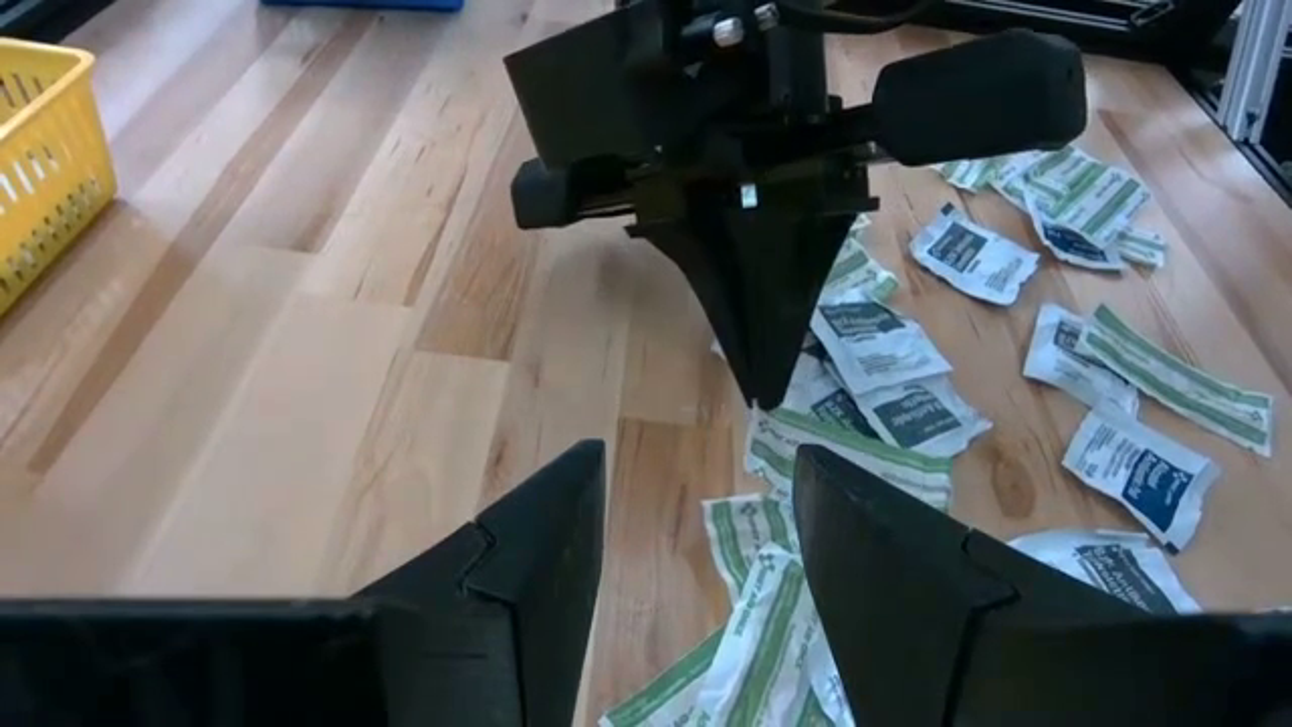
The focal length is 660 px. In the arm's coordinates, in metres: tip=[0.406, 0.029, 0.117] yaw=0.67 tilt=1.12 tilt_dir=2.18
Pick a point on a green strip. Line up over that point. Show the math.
Green strip: at (661, 687)
Where the gripper would land: (641, 696)
Offset right in the image ≈ 0.006 m
Offset up in the image ≈ 0.003 m
Image right, in the arm's axes = (cos(yaw), sin(yaw)) = (cos(0.67), sin(0.67)) = (0.784, 0.621)
Image up, in the arm's axes = (-sin(yaw), cos(yaw)) = (-0.621, 0.784)
Move = offset right × image right + offset up × image up = 0.006 × (0.784, 0.621) + 0.003 × (-0.621, 0.784) = (0.003, 0.006) m
Goal = tip + move = (0.406, 0.029) + (0.003, 0.006) = (0.409, 0.035) m
Length of the move = √(0.003² + 0.006²) = 0.007 m
Lined up to begin with (within 0.02 m)? 0.007 < 0.02, so yes
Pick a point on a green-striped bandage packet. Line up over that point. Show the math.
Green-striped bandage packet: at (1232, 410)
Where the gripper would land: (641, 696)
Offset right in the image ≈ 0.262 m
Offset up in the image ≈ 0.123 m
Image right, in the arm's axes = (cos(yaw), sin(yaw)) = (cos(0.67), sin(0.67)) = (0.784, 0.621)
Image up, in the arm's axes = (-sin(yaw), cos(yaw)) = (-0.621, 0.784)
Move = offset right × image right + offset up × image up = 0.262 × (0.784, 0.621) + 0.123 × (-0.621, 0.784) = (0.129, 0.259) m
Goal = tip + move = (0.406, 0.029) + (0.129, 0.259) = (0.535, 0.288) m
Length of the move = √(0.129² + 0.259²) = 0.289 m
Lined up to begin with (within 0.02 m)? 0.289 ≥ 0.02, so no
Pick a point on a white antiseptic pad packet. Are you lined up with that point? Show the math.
White antiseptic pad packet: at (1137, 465)
Where the gripper would land: (641, 696)
Offset right in the image ≈ 0.199 m
Offset up in the image ≈ 0.091 m
Image right, in the arm's axes = (cos(yaw), sin(yaw)) = (cos(0.67), sin(0.67)) = (0.784, 0.621)
Image up, in the arm's axes = (-sin(yaw), cos(yaw)) = (-0.621, 0.784)
Move = offset right × image right + offset up × image up = 0.199 × (0.784, 0.621) + 0.091 × (-0.621, 0.784) = (0.100, 0.195) m
Goal = tip + move = (0.406, 0.029) + (0.100, 0.195) = (0.506, 0.224) m
Length of the move = √(0.100² + 0.195²) = 0.219 m
Lined up (within 0.02 m)? 0.219 ≥ 0.02, so no
